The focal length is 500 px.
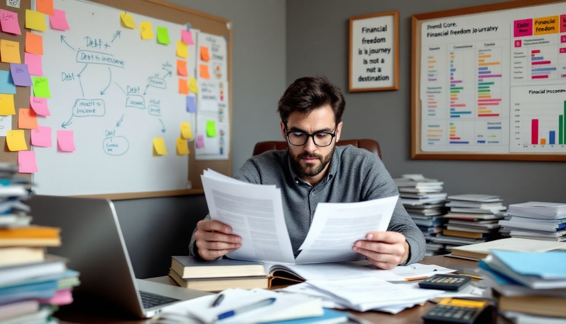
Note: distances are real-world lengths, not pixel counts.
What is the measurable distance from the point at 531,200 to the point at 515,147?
0.27 m

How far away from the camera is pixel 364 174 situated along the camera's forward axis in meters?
1.81

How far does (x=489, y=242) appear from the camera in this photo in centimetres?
165

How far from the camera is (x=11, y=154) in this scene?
1.80 metres

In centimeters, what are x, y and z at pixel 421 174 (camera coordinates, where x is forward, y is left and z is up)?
(281, -77, -7)

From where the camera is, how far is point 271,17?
3172 millimetres

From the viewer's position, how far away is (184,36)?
2.52 m

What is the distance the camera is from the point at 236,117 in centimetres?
291

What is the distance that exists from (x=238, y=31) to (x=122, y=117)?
3.28 ft

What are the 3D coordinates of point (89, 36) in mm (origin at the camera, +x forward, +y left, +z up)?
(2070, 799, 516)

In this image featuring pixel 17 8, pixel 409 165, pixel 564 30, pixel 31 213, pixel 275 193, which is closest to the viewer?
pixel 31 213

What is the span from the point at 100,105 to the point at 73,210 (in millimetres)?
1313

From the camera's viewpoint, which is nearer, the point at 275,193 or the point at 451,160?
the point at 275,193

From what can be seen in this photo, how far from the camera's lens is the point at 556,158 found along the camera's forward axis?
2.42 meters

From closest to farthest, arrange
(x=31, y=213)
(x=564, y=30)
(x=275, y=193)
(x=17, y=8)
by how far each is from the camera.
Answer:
(x=31, y=213) < (x=275, y=193) < (x=17, y=8) < (x=564, y=30)

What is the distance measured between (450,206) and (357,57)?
3.47 feet

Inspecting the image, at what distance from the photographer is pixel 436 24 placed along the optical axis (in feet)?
9.02

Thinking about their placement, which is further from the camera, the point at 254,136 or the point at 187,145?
the point at 254,136

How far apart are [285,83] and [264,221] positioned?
2.15 m

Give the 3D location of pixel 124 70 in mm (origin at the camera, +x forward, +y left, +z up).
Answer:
(2229, 703, 404)

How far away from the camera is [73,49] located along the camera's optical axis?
201 cm

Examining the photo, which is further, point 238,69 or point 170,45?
point 238,69

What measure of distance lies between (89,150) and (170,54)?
66cm
